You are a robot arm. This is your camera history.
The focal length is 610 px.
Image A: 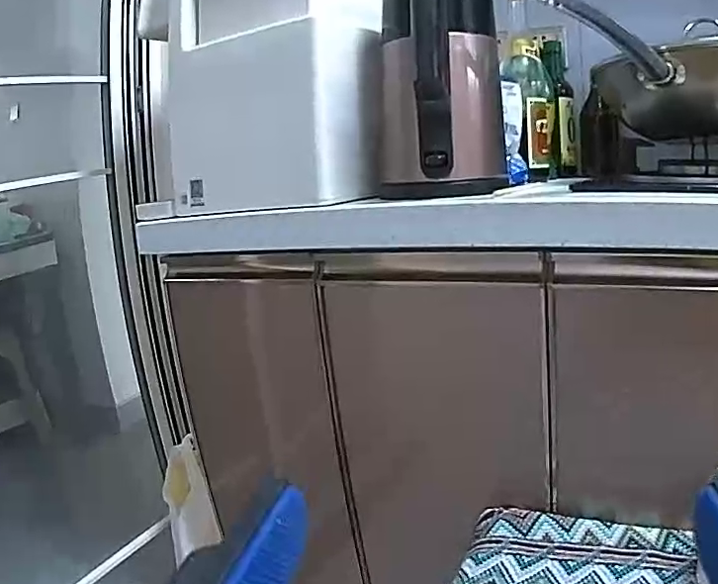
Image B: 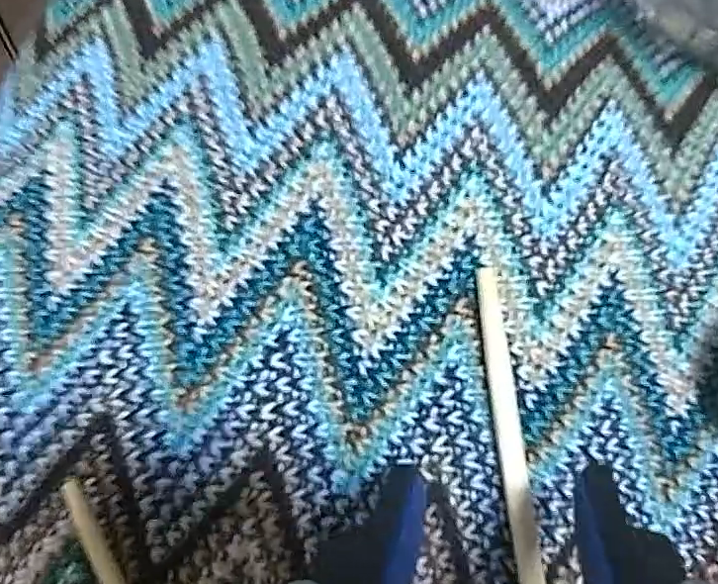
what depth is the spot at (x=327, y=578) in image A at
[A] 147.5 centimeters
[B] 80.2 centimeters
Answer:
[B]
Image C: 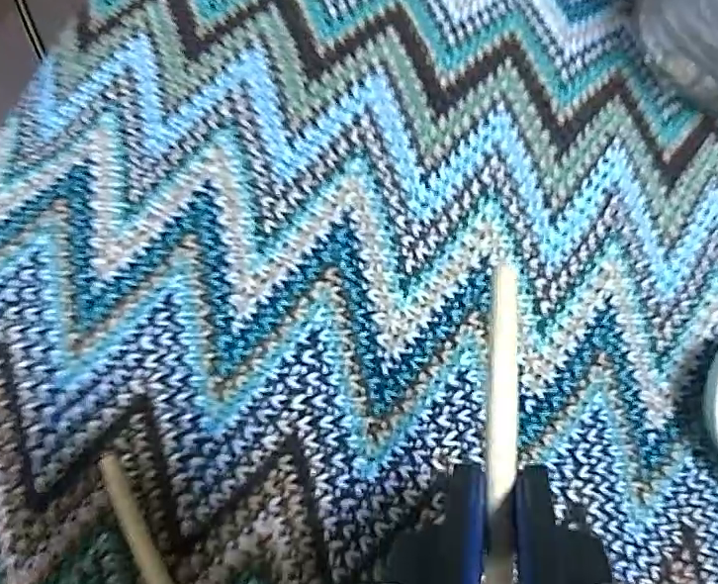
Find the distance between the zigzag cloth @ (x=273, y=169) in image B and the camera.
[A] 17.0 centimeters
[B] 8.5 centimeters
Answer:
[A]
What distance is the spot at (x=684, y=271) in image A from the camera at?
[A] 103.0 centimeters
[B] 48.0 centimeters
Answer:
[B]
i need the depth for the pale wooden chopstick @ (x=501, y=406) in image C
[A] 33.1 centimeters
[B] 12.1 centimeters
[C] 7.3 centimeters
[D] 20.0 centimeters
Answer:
[B]
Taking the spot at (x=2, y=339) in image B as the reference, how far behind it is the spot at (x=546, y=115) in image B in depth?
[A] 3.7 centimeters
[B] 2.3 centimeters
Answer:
[A]
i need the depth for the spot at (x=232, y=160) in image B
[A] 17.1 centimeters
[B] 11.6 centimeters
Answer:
[A]
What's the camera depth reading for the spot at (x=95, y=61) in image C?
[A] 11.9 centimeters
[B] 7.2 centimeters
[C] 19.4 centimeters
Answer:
[C]
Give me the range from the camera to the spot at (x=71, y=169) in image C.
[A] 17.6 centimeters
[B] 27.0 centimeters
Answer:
[A]
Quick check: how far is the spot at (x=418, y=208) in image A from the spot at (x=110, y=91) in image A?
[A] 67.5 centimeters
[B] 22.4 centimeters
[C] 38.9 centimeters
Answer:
[A]
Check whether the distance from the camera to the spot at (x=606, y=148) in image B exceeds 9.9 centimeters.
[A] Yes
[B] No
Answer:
[A]
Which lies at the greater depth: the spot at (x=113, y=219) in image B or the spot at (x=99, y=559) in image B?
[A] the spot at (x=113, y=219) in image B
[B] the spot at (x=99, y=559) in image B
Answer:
[A]
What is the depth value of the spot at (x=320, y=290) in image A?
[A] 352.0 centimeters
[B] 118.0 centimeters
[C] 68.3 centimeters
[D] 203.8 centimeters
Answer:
[C]
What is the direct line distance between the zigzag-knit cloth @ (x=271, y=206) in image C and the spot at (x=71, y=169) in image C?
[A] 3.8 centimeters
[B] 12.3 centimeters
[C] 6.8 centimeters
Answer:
[C]
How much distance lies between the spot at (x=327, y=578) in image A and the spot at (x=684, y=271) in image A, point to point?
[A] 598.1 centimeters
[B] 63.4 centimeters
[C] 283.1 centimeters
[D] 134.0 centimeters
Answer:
[B]
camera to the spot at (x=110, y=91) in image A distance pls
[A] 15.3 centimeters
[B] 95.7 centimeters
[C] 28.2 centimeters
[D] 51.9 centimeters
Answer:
[B]
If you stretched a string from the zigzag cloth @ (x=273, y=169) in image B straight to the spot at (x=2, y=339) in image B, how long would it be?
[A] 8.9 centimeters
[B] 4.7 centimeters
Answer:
[A]
